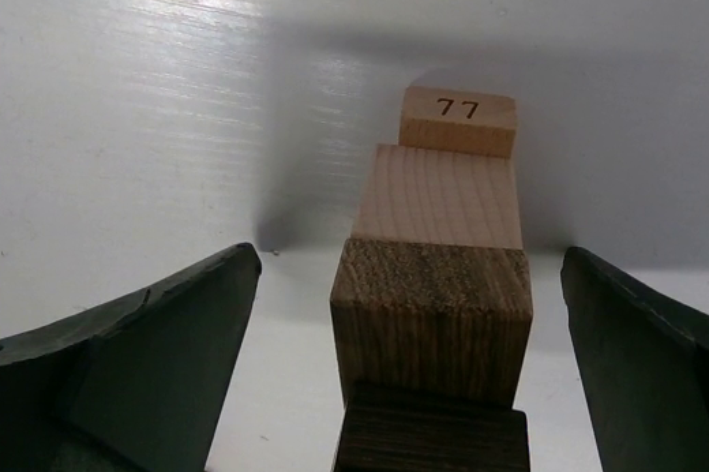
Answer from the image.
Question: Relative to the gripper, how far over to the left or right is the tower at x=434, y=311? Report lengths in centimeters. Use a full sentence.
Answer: With respect to the gripper tips, the lateral displacement of the tower at x=434, y=311 is 0.7 centimeters right.

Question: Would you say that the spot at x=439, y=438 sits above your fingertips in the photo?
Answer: No.

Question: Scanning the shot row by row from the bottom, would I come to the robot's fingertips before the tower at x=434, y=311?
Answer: No.

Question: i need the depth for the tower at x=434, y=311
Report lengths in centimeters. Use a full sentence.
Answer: From the lens, the tower at x=434, y=311 is about 7.8 centimeters away.

